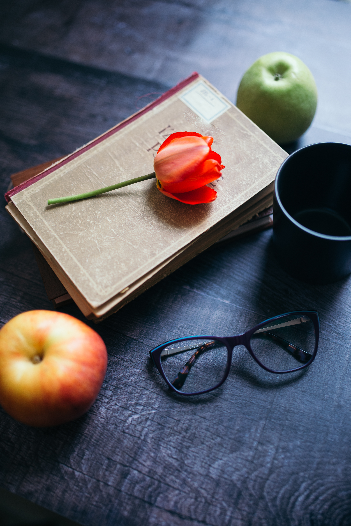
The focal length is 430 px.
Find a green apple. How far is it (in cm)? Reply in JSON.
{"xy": [278, 96], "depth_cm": 38.6}
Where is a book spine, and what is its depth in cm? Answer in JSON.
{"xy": [102, 136], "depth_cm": 38.2}
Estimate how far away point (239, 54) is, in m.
0.487
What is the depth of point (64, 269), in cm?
33.5
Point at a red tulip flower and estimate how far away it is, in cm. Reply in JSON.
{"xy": [176, 171], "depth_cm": 32.6}
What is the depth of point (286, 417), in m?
0.341
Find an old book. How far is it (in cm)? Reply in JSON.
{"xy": [139, 212], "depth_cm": 35.6}
